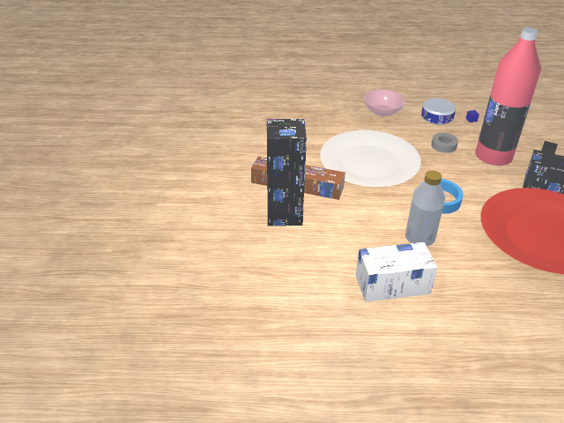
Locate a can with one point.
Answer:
(438, 111)

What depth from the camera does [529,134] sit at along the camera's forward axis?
1.485 metres

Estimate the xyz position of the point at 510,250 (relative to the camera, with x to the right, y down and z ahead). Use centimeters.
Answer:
(44.2, 7.6, 113.1)

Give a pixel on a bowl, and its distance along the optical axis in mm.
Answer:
(384, 102), 1586 mm

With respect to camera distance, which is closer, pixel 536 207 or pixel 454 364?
pixel 454 364

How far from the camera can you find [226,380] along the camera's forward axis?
3.015 feet

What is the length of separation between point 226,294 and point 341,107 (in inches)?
28.50

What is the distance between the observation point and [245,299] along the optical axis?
1.049 meters

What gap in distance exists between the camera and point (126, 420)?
864mm

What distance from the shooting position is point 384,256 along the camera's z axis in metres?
1.036

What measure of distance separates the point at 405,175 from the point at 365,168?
9.5cm

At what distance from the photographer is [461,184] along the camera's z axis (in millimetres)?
1319

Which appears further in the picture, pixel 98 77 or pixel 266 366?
pixel 98 77

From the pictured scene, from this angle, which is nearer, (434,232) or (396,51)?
(434,232)

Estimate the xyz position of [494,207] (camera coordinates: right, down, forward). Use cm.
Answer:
(44.7, -0.8, 123.0)

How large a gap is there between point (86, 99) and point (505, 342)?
3.998 ft

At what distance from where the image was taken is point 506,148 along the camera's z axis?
4.419ft

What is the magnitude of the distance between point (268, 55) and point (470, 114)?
0.657 m

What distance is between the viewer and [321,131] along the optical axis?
1.485m
